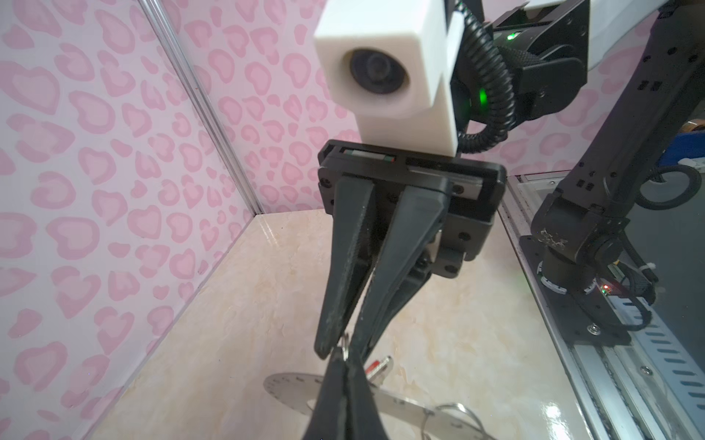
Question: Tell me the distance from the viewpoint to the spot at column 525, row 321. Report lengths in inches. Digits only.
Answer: 14.7

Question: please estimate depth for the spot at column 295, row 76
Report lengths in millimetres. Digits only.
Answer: 618

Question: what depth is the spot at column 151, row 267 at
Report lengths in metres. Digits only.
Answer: 0.551

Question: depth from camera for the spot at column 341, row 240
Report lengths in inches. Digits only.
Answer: 4.7

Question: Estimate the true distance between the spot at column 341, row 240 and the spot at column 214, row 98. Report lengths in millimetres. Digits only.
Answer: 745

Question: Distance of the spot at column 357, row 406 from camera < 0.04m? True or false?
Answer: false

